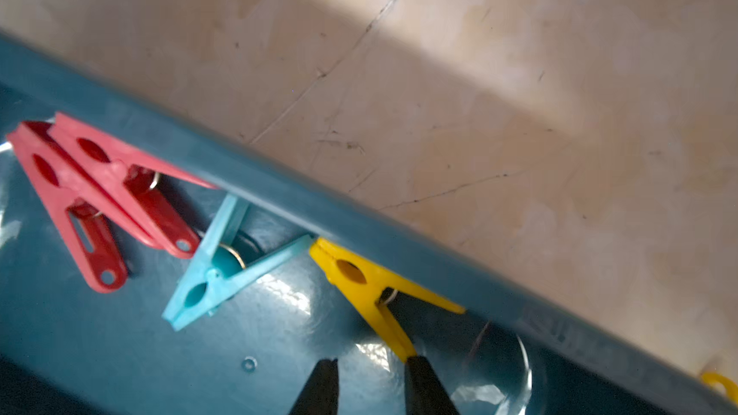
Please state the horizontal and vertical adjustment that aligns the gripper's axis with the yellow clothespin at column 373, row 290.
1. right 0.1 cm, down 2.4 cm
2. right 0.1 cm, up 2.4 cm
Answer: 2
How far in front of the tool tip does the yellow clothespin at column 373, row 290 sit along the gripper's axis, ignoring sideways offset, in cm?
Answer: 1.4 cm
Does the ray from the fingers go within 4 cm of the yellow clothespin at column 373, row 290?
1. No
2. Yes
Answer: 2
